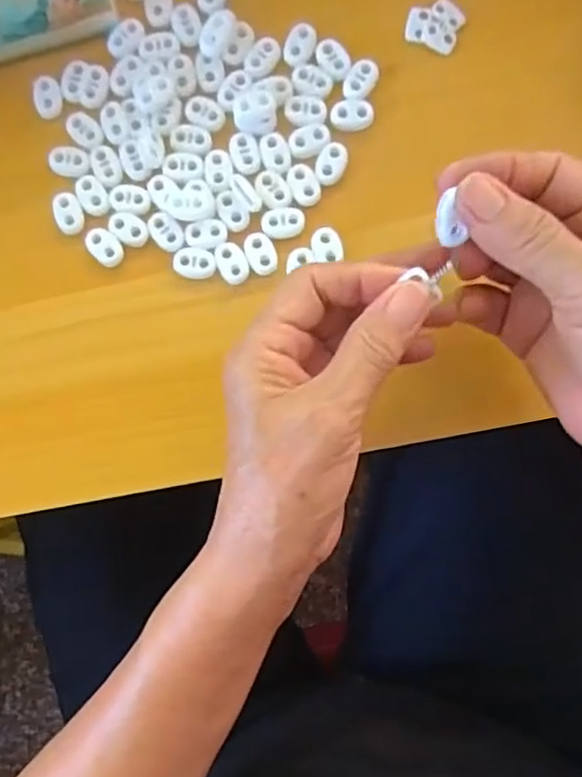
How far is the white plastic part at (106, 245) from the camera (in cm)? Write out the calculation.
Opposite edges: (91, 229), (118, 265)
Physical size ~ 2.4 cm
Apparent size = sqrt((118 - 91)**2 + (265 - 229)**2) = 45 px
Focal length ~ 630 px
Depth = focal length * physical size / apparent size = 630 * 2.4 / 45 = 33.6 cm
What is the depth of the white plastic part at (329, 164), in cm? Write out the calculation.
Opposite edges: (331, 141), (331, 186)
Physical size ~ 2.3 cm
Apparent size = 186 - 141 = 45 px
Depth = focal length * physical size / apparent size = 630 * 2.3 / 45 = 32.2 cm
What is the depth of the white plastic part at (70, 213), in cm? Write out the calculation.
Opposite edges: (68, 191), (68, 236)
Physical size ~ 2.4 cm
Apparent size = 236 - 191 = 45 px
Depth = focal length * physical size / apparent size = 630 * 2.4 / 45 = 33.6 cm
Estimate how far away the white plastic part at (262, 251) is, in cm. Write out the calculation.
Opposite edges: (252, 233), (269, 275)
Physical size ~ 2.4 cm
Apparent size = sqrt((269 - 252)**2 + (275 - 233)**2) = 45 px
Depth = focal length * physical size / apparent size = 630 * 2.4 / 45 = 33.6 cm
